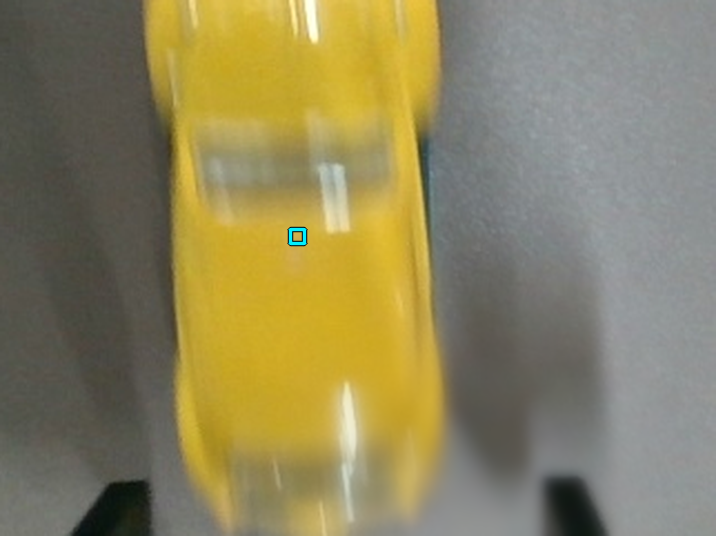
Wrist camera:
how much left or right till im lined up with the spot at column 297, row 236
left: 0.5 cm
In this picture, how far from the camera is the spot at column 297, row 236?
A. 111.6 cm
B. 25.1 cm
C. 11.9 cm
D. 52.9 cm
C.
